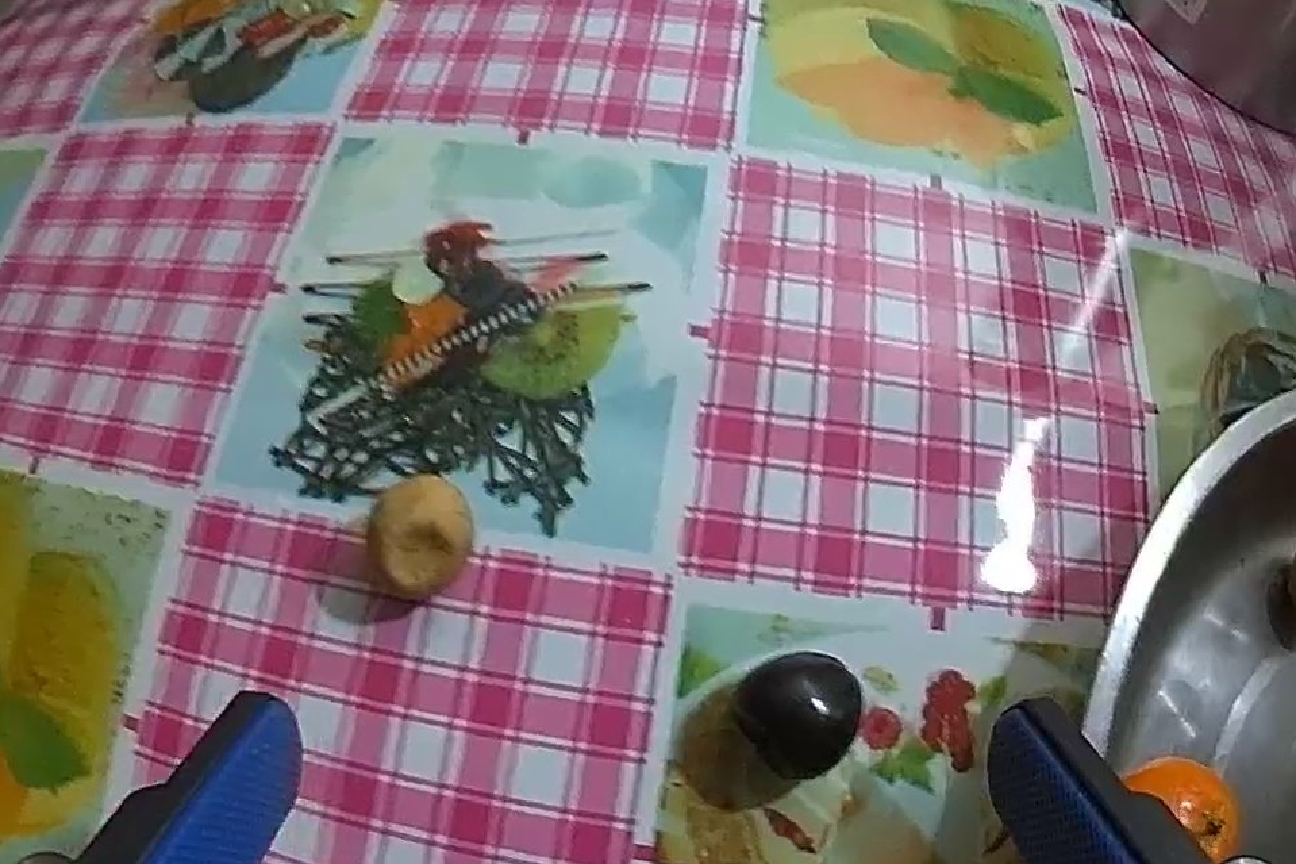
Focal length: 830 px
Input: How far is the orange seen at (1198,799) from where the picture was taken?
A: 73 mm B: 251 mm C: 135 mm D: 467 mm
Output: C
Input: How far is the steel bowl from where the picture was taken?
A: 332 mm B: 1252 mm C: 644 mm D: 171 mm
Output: D
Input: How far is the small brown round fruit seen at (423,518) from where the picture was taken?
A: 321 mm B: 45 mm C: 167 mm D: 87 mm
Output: C
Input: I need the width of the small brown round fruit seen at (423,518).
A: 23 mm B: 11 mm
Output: A
